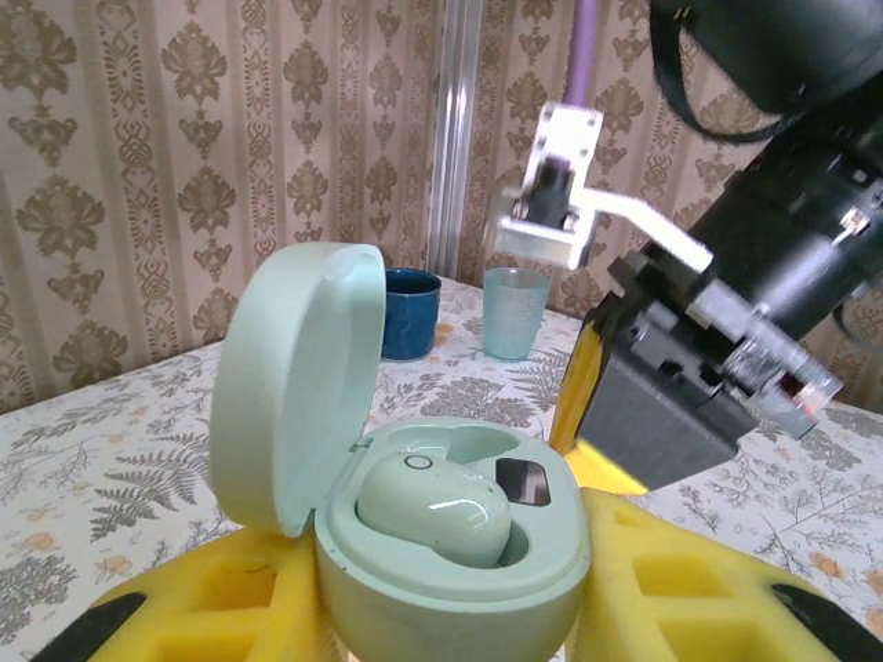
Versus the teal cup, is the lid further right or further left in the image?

Left

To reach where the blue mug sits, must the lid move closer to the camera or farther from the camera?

Farther

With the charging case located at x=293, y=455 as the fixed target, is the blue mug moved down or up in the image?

Down

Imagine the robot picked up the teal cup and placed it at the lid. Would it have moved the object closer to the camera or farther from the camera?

Closer

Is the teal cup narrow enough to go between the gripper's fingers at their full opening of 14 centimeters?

Yes

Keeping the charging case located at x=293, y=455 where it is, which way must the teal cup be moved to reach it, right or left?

Left

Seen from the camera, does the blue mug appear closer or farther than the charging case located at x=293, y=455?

Farther

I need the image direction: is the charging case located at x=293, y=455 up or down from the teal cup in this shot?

Down

